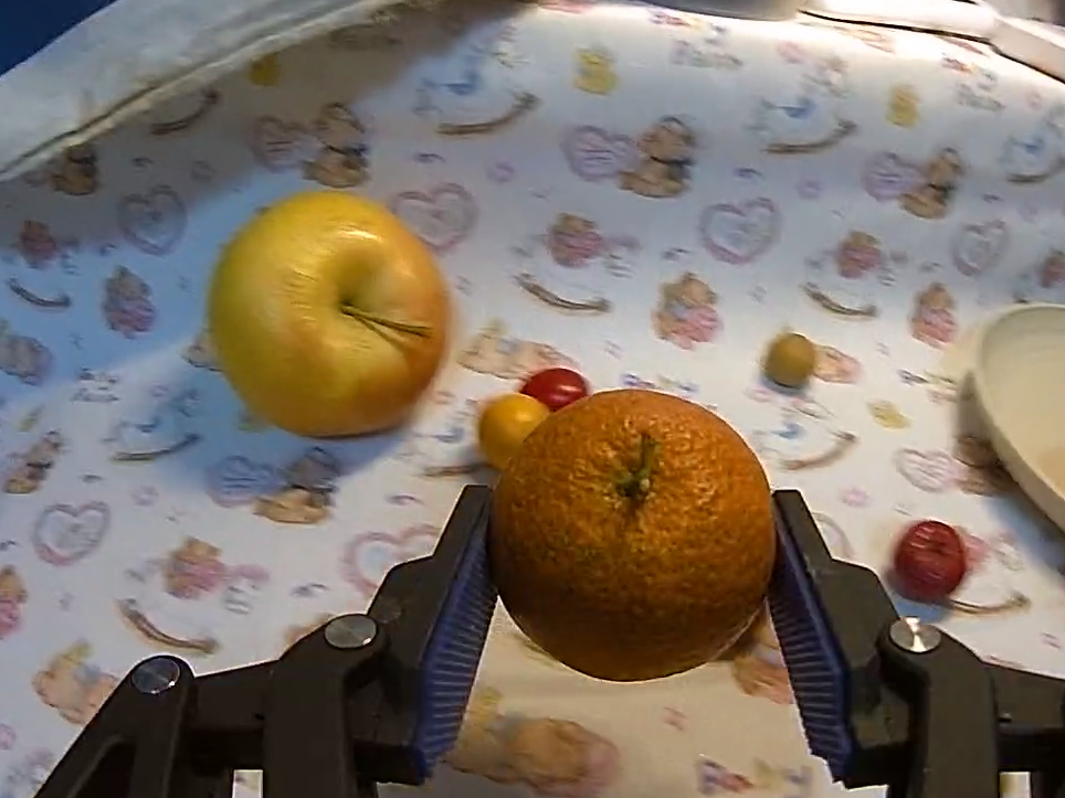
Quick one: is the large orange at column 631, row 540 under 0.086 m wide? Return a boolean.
True
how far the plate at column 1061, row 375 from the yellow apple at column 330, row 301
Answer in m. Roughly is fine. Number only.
0.34
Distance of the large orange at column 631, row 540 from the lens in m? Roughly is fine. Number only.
0.09
